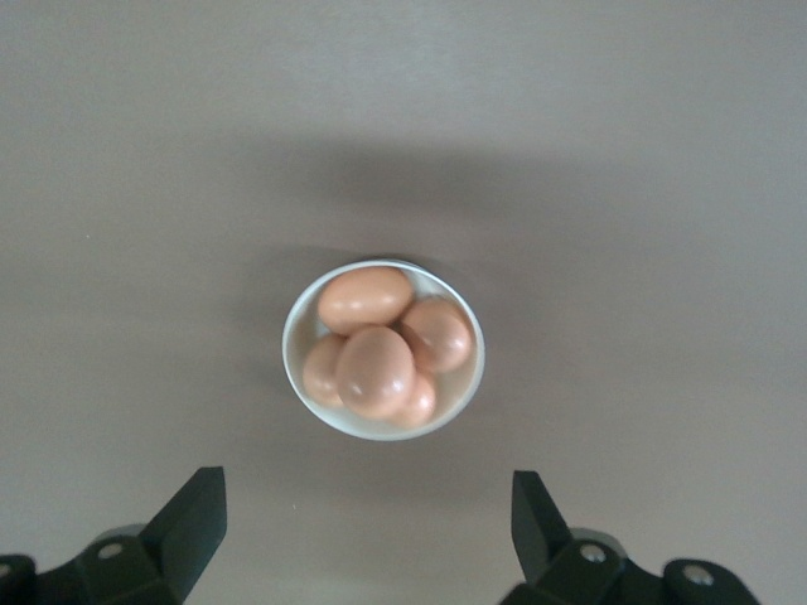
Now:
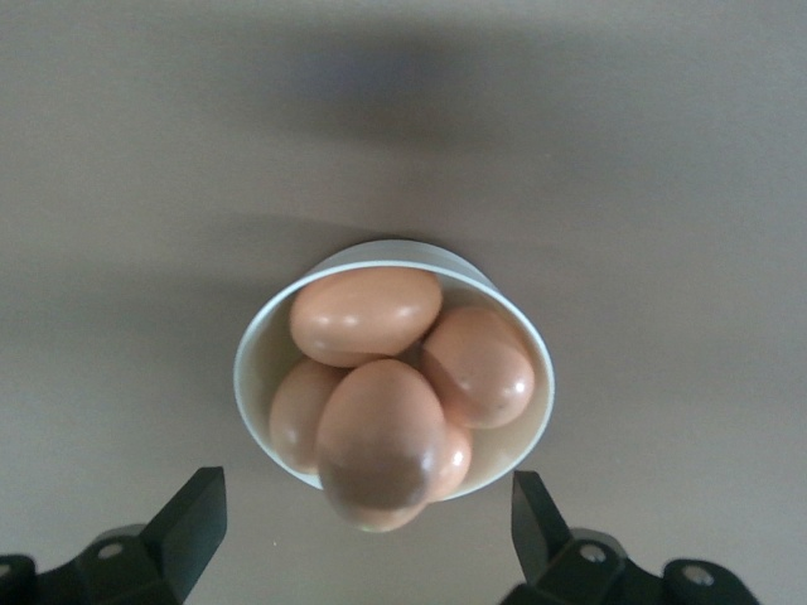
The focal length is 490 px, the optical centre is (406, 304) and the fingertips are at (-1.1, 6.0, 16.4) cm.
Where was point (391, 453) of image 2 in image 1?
[379, 380]
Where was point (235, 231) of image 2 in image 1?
[278, 256]
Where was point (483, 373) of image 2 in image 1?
[438, 333]
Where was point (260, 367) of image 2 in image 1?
[298, 338]
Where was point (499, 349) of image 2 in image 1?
[449, 319]
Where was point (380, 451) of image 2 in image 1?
[373, 376]
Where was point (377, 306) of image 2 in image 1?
[372, 295]
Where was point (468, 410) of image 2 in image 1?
[429, 358]
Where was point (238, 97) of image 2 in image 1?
[286, 179]
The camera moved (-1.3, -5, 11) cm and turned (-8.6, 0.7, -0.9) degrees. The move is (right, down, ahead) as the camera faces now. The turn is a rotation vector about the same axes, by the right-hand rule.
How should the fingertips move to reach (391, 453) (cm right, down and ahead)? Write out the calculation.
Same point in image 1: (379, 380)
Lens distortion: small
Corrected for the turn = (379, 380) rotated by (8.6, -0.7, 0.9) degrees = (373, 305)
Parallax in y = 305 − 453 = -148 px
Pixels from centre = 305 − 304 = 1 px
Depth = (focal length × move down − pixels from centre × move ahead) / parallax = (490 × (-5) − 1 × 11) / (-148) = (-2450 − 11) / (-148) = -2461 / (-148) = 16.6 cm
Right of the camera = (x − centre x) × depth / focal length = (391 − 406) × 16.6 / 490 = -0.5 cm
Down from the camera = (y − centre y) × depth / focal length = (453 − 304) × 16.6 / 490 = 5.0 cm
From the fingertips = (right, down, depth) − fingertips = (-0.5, 5.0, 16.6) − (-1.1, 6.0, 16.4) = (0.6, -1.0, 0.2) cm
Would closing now pinch that exact spot? yes
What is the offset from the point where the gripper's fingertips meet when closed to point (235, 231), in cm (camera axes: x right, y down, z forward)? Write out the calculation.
Same point in image 1: (278, 256)
Lens distortion: small
Corrected for the turn = (278, 256) rotated by (8.6, -0.7, 0.9) degrees = (269, 178)
Parallax in y = 178 − 231 = -53 px
Pixels from centre = 178 − 304 = -126 px
Depth = (focal length × move down − pixels from centre × move ahead) / parallax = (490 × (-5) − (-126) × 11) / (-53) = (-2450 − (-1386)) / (-53) = -1064 / (-53) = 20.1 cm
Right of the camera = (x − centre x) × depth / focal length = (235 − 406) × 20.1 / 490 = -7.0 cm
Down from the camera = (y − centre y) × depth / focal length = (231 − 304) × 20.1 / 490 = -3.0 cm
From the fingertips = (right, down, depth) − fingertips = (-7.0, -3.0, 20.1) − (-1.1, 6.0, 16.4) = (-5.9, -9.0, 3.7) cm
Would closing now pinch that exact spot? no
